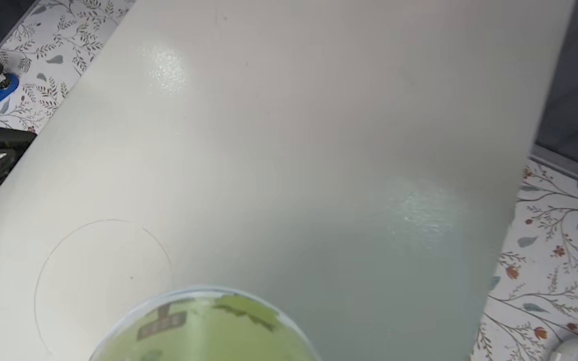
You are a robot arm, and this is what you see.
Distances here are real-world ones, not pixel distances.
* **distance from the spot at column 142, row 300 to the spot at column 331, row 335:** 79 mm.
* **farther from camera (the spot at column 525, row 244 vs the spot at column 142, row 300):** The spot at column 525, row 244.
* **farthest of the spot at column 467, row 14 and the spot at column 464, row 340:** The spot at column 467, row 14.
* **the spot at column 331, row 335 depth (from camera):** 143 mm.
